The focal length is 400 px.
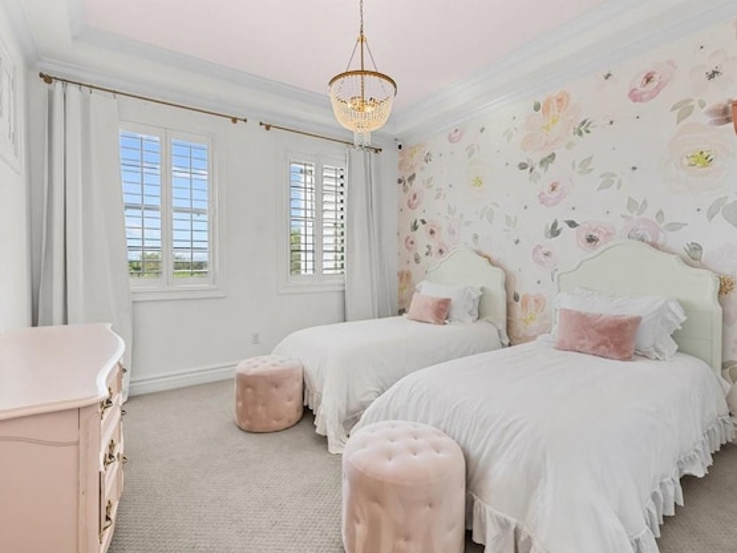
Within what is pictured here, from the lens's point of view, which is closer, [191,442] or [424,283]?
[191,442]

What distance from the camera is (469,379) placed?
1.93 meters

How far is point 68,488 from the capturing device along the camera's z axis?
97 cm

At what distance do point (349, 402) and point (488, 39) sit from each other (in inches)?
109

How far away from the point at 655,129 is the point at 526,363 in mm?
1916

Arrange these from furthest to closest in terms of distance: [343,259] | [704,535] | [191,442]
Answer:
[343,259] → [191,442] → [704,535]

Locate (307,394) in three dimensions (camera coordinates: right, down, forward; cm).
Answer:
(-44, 84, 280)

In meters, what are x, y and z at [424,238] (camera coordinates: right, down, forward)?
(0.63, -0.43, 4.56)

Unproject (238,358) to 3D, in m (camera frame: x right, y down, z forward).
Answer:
(-1.27, 0.80, 3.81)

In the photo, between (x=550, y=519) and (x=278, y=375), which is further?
(x=278, y=375)

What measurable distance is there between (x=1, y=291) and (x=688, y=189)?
4.14 m

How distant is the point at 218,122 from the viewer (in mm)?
3629

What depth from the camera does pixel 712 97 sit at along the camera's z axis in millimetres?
2522

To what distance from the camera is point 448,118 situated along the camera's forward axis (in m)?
4.14

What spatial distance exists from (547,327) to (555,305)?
0.42m

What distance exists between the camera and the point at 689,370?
2255 mm

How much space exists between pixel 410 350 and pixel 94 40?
3223mm

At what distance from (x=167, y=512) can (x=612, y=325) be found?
257 cm

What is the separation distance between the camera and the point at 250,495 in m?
1.91

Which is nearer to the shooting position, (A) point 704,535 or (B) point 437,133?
(A) point 704,535

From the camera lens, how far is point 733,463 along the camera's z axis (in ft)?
7.44

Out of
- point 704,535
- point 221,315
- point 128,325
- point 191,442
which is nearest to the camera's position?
point 704,535

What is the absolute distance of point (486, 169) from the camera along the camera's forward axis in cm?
384
